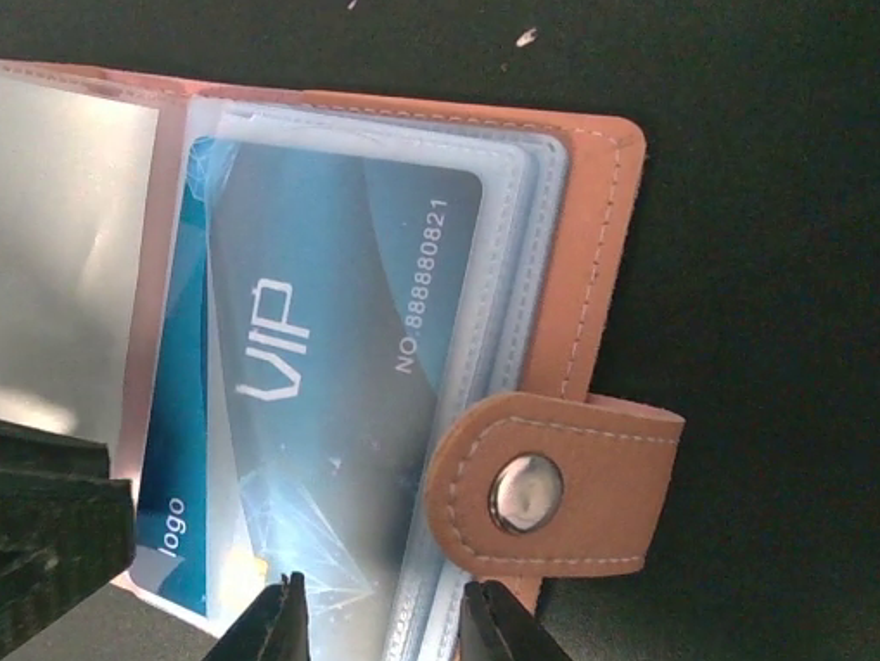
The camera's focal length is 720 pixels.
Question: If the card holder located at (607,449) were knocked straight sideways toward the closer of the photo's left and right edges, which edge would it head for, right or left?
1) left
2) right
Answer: 2) right

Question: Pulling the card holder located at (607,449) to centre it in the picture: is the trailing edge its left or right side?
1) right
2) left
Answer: 1) right

